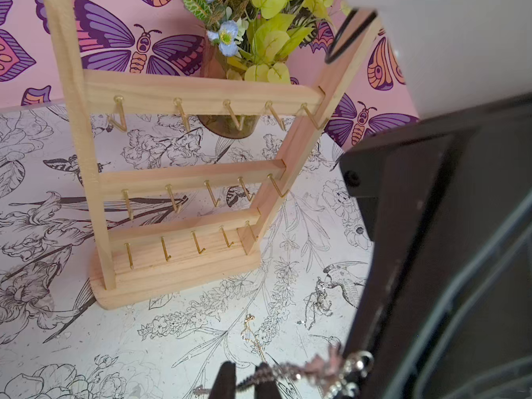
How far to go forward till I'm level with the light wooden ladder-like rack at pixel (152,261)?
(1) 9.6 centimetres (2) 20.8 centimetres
(2)
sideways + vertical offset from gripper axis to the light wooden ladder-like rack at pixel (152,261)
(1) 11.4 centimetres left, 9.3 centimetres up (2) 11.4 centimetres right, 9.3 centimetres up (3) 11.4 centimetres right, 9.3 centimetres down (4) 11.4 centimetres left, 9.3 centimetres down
(4)
